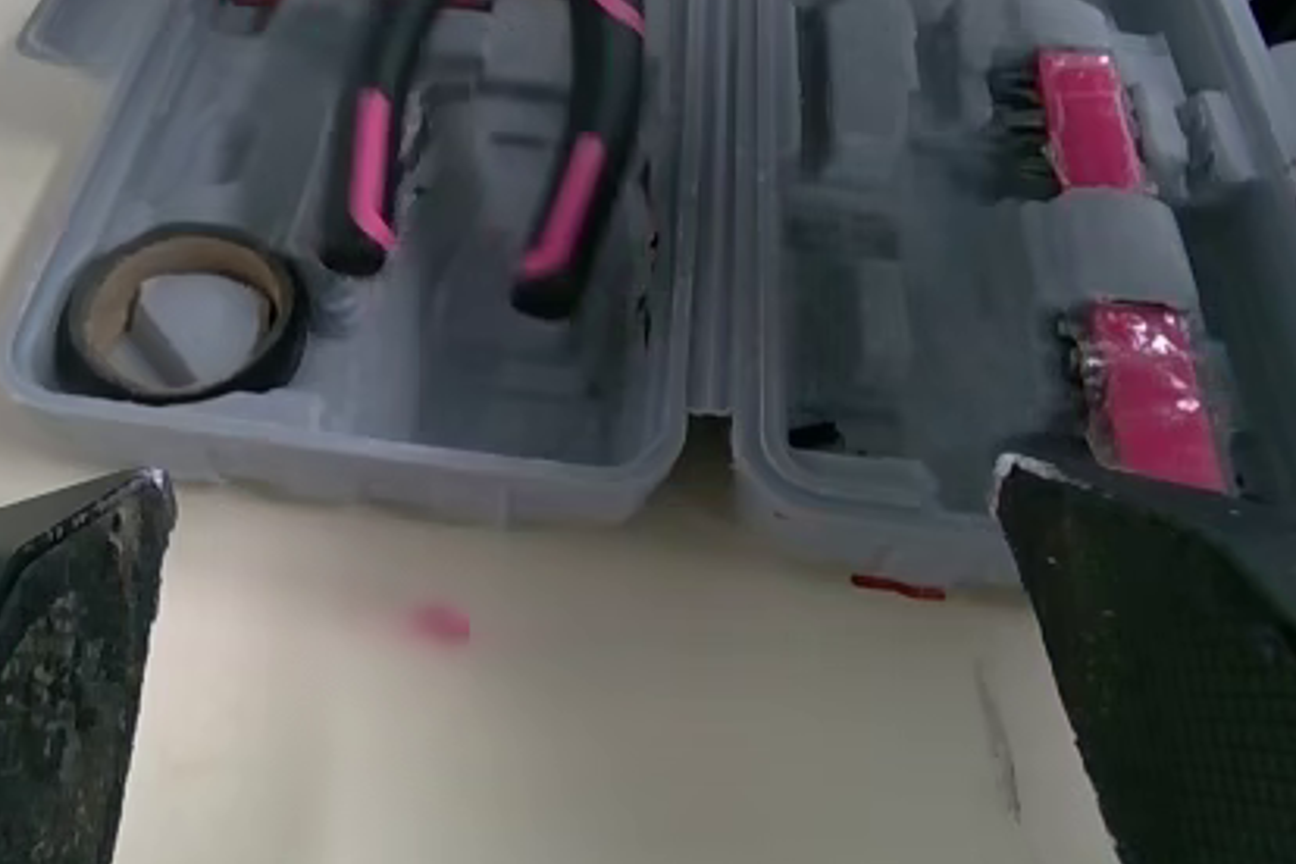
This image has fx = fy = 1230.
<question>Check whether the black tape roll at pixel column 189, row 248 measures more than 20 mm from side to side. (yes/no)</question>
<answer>Yes.</answer>
